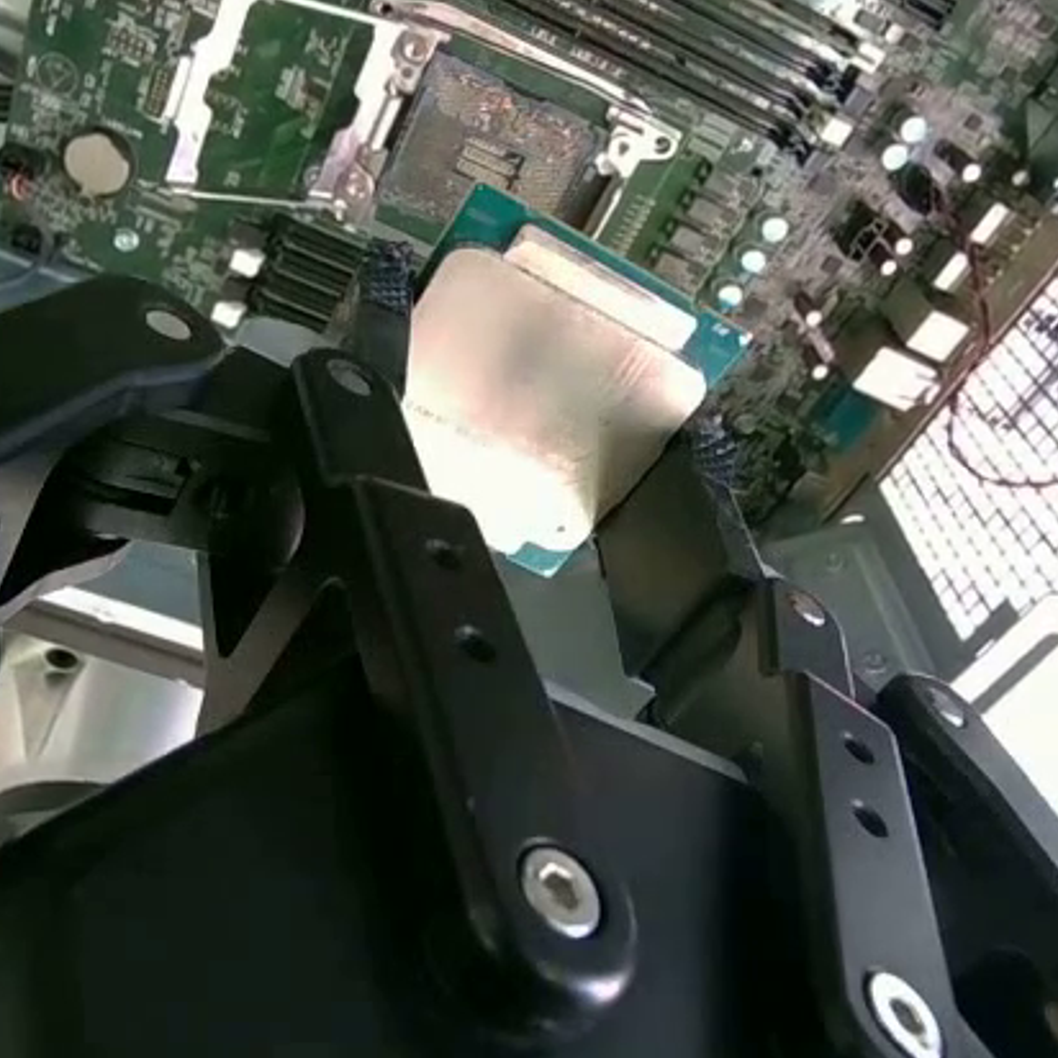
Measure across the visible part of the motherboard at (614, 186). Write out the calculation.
Actual size: about 32.5 cm
Edges: (1, 186), (1036, 186)
Size in the image = 1036 - 1 = 1035 px
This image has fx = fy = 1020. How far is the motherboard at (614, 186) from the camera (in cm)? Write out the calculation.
Distance = focal length * actual size / size in the image = 1020 * 32.5 / 1035 = 32.0 cm
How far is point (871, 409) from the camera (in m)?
0.357
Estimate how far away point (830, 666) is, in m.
0.110
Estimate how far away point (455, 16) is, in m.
0.295
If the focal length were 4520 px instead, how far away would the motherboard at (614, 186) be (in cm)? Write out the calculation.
Distance = focal length * actual size / size in the image = 4520 * 32.5 / 1035 = 141.9 cm
